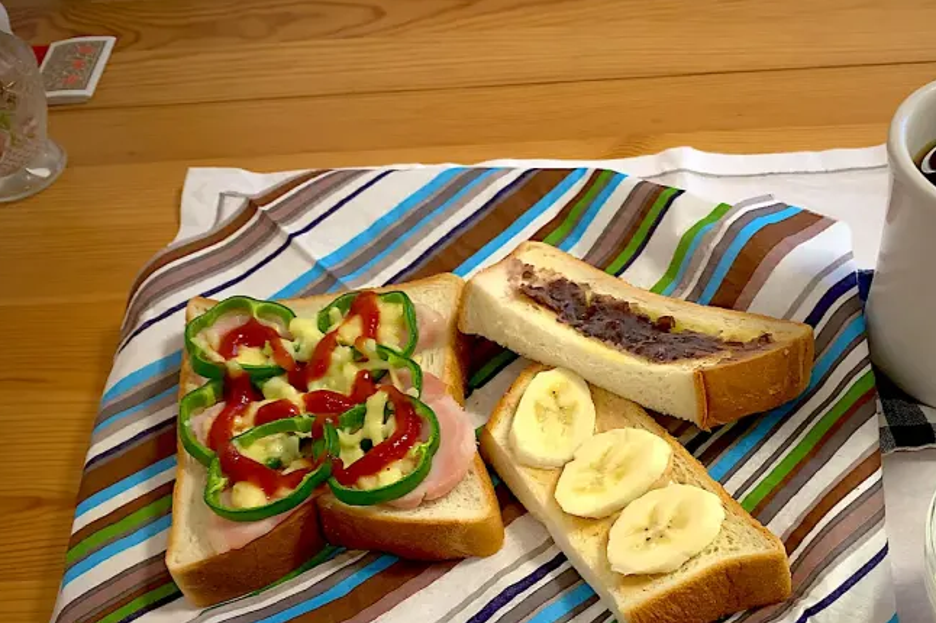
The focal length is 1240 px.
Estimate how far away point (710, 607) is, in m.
0.374
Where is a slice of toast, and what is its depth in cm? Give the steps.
Pixel: (631, 364)
Edges: (465, 291), (804, 384)
Size in the image = √((804 - 465)² + (384 - 291)²) = 352 px
Real size ≈ 12.0 cm
Depth = focal length × real size / size in the image = 1240 × 12.0 / 352 = 42.3 cm
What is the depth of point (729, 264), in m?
0.449
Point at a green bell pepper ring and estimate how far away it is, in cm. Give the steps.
Pixel: (281, 502)
Edges: (209, 507), (322, 442)
Size in the image = √((322 - 209)² + (507 - 442)²) = 130 px
Real size ≈ 4.2 cm
Depth = focal length × real size / size in the image = 1240 × 4.2 / 130 = 40.1 cm
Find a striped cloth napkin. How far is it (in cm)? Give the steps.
Pixel: (516, 601)
Edges: (58, 601), (875, 399)
Size in the image = √((875 - 58)² + (601 - 399)²) = 842 px
Real size ≈ 26.5 cm
Depth = focal length × real size / size in the image = 1240 × 26.5 / 842 = 39.0 cm
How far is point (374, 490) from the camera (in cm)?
38.9
